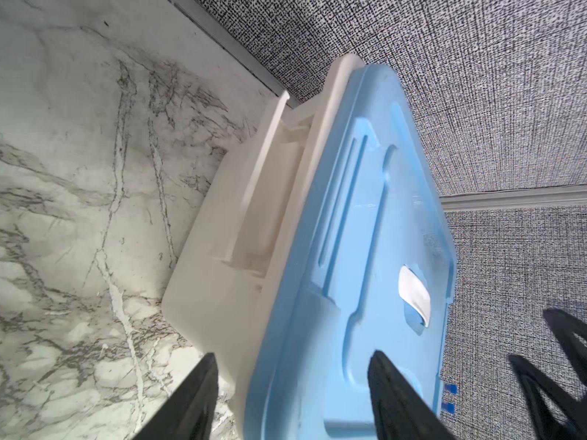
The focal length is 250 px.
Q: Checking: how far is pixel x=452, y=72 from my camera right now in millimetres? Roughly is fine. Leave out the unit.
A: 361
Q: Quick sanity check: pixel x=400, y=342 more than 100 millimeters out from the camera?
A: yes
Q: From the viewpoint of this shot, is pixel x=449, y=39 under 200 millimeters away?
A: no
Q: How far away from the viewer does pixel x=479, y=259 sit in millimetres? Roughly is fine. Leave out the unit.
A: 701
